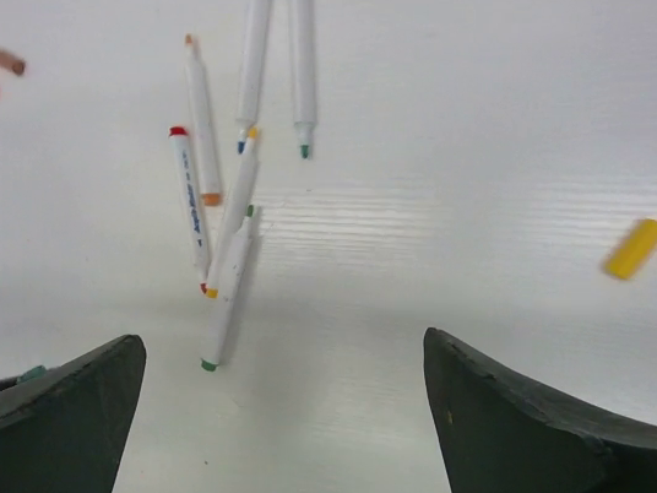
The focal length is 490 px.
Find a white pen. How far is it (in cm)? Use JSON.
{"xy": [194, 69], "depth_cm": 30.8}
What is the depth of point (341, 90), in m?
0.28
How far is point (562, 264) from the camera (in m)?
0.24
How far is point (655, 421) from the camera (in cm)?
23.4
